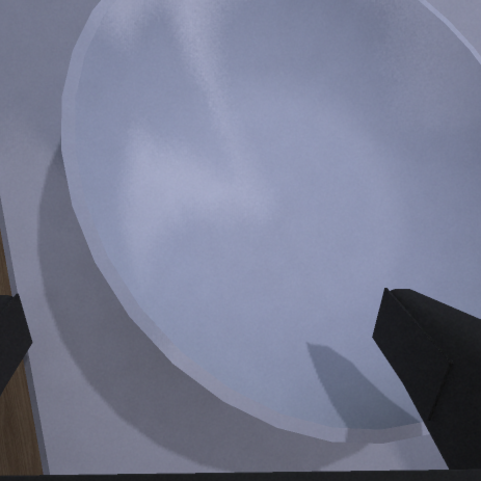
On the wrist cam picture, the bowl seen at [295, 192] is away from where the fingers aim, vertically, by 0.015 m up.
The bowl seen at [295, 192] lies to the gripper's right.
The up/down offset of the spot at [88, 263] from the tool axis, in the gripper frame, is 0.002 m up.
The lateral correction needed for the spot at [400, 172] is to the right.
